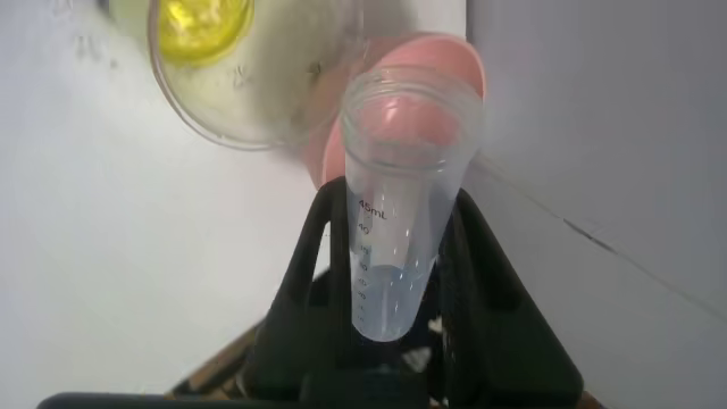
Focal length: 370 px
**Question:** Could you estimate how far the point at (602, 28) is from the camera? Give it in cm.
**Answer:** 24.4 centimetres.

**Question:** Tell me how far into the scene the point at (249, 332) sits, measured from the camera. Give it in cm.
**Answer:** 38.6 centimetres.

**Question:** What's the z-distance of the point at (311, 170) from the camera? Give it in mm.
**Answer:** 254 millimetres.

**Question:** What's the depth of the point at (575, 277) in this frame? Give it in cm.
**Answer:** 44.1 centimetres.

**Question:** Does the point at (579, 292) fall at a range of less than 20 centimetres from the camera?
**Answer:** No.

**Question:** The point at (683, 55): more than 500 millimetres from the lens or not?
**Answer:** No.

